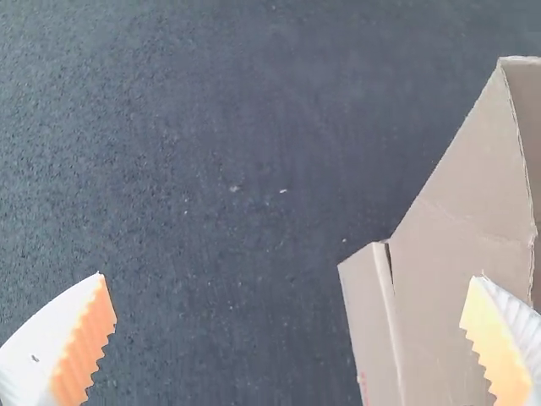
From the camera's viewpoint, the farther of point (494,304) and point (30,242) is point (30,242).
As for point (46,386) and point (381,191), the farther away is point (381,191).
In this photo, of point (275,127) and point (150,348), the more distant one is point (275,127).
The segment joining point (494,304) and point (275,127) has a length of 23.4 centimeters.
